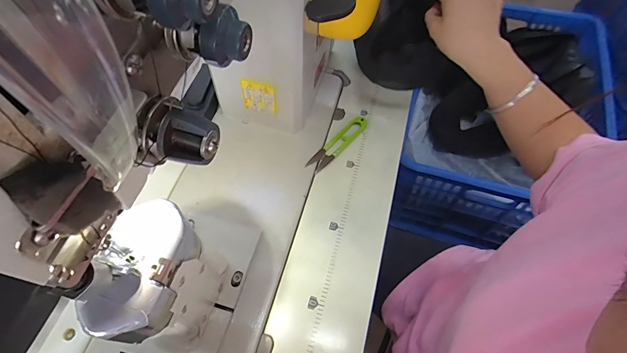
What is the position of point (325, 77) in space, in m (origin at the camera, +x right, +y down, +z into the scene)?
(0.021, -0.168, 0.568)

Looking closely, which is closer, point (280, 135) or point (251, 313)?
point (251, 313)

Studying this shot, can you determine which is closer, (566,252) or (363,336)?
(566,252)

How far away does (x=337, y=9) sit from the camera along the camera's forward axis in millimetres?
340

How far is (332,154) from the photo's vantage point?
1.634 ft

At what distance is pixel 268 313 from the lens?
15.54 inches

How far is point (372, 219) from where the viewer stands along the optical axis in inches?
17.13

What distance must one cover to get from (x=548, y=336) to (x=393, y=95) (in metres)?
0.380

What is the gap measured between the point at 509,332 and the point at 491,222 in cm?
53.7

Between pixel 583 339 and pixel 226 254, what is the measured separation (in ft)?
1.138

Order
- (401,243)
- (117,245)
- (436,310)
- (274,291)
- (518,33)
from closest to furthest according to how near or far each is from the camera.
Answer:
(117,245) < (274,291) < (436,310) < (401,243) < (518,33)

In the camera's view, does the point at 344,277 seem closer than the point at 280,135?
Yes

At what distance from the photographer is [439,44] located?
0.412 m

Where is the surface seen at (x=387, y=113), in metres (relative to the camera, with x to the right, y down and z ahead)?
(0.118, -0.101, 0.537)

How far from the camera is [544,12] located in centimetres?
82.1

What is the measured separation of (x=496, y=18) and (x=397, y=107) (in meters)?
0.186

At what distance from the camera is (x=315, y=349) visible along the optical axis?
370mm

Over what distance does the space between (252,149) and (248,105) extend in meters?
0.066

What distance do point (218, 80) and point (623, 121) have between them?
1334 mm

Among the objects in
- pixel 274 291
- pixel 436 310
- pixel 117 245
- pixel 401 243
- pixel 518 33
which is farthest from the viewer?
pixel 518 33

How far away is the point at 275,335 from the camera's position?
15.08 inches

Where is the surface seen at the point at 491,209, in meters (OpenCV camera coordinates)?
(0.377, 0.070, 0.713)

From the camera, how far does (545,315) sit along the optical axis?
0.835ft
